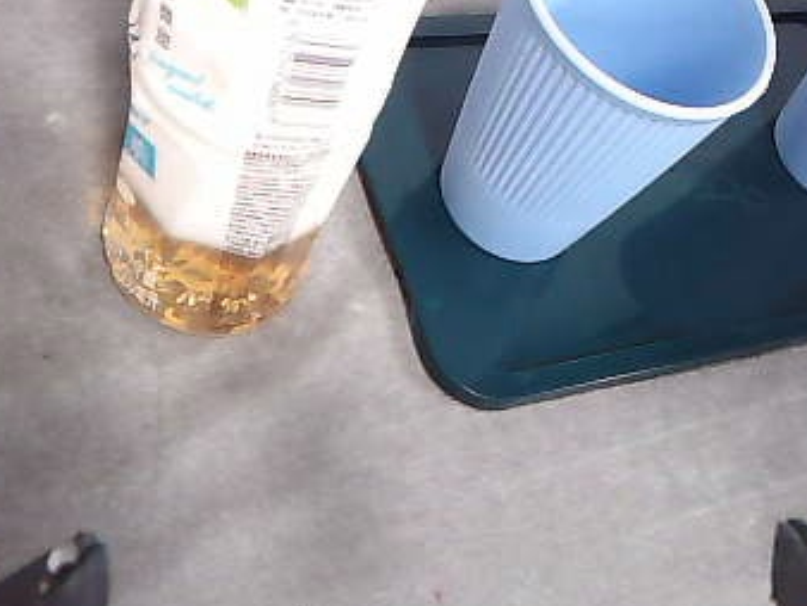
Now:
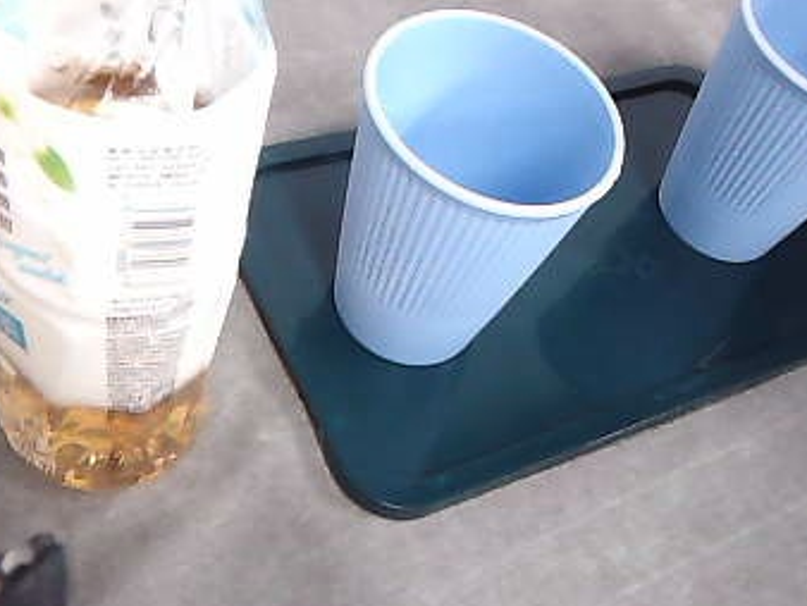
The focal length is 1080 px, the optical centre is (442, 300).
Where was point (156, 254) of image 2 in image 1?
[308, 91]
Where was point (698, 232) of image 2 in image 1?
out of view
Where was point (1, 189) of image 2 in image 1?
[166, 1]
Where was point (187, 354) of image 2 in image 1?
[310, 205]
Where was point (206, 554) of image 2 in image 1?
[289, 411]
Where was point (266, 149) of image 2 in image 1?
hidden
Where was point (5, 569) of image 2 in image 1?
on the gripper
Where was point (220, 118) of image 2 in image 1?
out of view
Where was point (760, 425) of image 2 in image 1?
out of view
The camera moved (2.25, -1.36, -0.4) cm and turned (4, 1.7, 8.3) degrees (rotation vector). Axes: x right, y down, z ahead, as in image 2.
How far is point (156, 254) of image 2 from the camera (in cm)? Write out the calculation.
In image 1: (308, 91)
Lens distortion: small
Corrected for the turn = (308, 91) rotated by (-4, -1.7, -8.3) degrees = (254, 191)
Disparity in x = 254 - 156 = 98 px
Pixels from centre = 254 - 442 = -188 px
Depth = (focal length * move right - pixels from centre * move ahead) / disparity = (1080 * 2.25 - (-188) * (-0.4)) / 98 = (2430 - 75.2) / 98 = 2354.8 / 98 = 24.0 cm
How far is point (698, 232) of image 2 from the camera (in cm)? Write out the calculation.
In image 1: out of view, so can't triangulate
Depth by eye ≈ 45.1 cm
